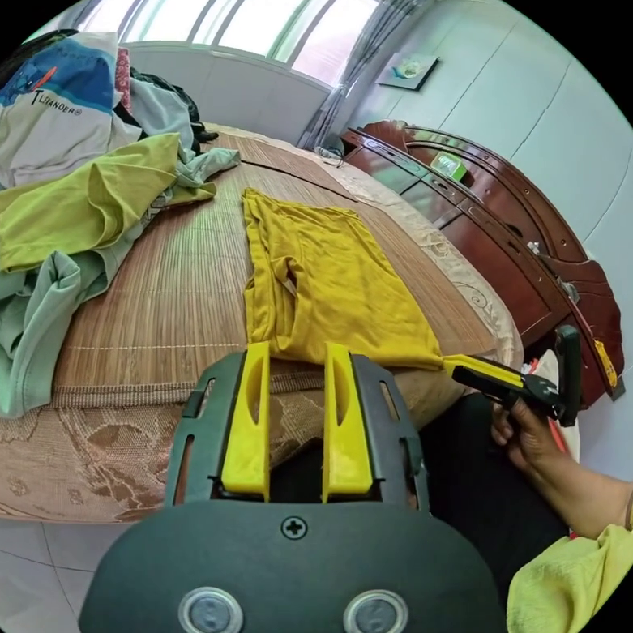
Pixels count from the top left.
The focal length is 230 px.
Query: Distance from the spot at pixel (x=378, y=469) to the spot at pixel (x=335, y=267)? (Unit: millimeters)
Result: 371
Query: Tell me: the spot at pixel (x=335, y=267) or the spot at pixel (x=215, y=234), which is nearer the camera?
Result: spot at pixel (x=215, y=234)
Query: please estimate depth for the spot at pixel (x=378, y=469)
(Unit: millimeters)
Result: 61
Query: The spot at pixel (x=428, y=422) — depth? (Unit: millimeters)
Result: 389
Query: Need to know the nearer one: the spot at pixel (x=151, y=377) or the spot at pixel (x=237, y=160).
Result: spot at pixel (x=151, y=377)
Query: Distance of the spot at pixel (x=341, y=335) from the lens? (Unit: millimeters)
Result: 286
